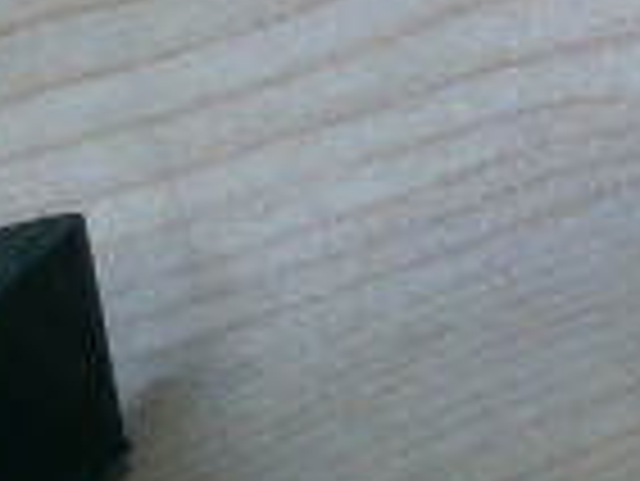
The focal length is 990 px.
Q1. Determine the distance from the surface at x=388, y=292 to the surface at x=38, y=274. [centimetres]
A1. 3.9

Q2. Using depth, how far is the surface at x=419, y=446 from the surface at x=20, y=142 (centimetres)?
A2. 5.8

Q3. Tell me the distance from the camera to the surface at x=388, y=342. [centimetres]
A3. 10.5

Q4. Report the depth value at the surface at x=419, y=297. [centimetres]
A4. 10.7

